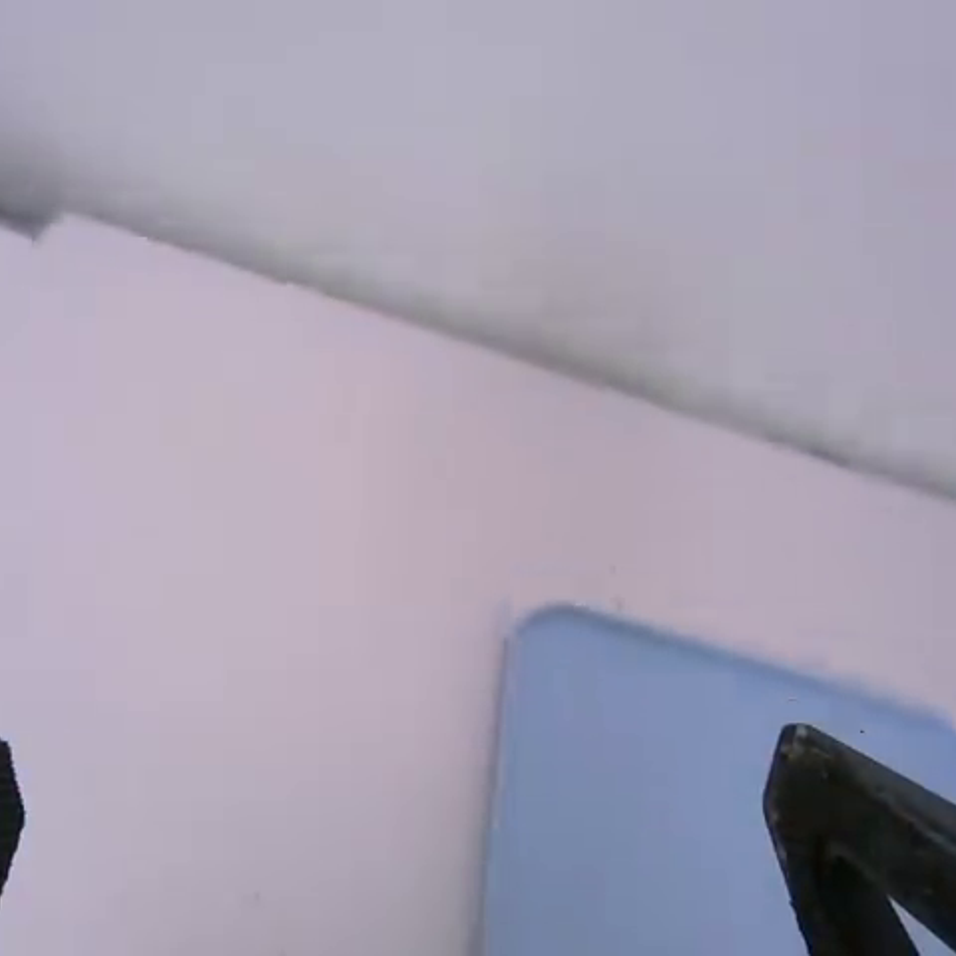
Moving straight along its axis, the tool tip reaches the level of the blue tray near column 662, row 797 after 0.196 metres.
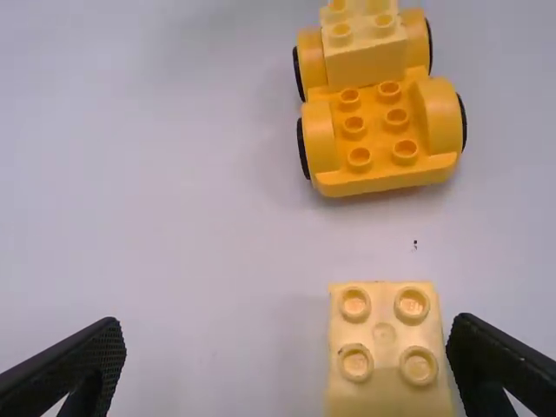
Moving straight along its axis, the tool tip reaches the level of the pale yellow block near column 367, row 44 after 0.075 metres.
